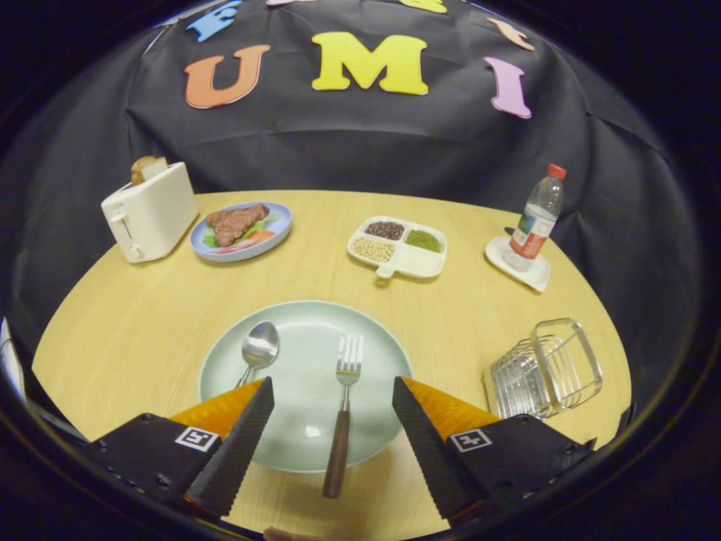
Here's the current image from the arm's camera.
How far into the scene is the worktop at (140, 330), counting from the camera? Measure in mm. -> 212 millimetres
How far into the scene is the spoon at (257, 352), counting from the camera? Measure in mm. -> 215 millimetres
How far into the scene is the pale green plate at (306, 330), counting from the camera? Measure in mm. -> 253 millimetres
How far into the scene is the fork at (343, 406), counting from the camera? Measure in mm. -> 183 millimetres
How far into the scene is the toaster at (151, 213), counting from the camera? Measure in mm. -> 277 millimetres
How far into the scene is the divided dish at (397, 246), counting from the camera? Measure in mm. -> 389 millimetres
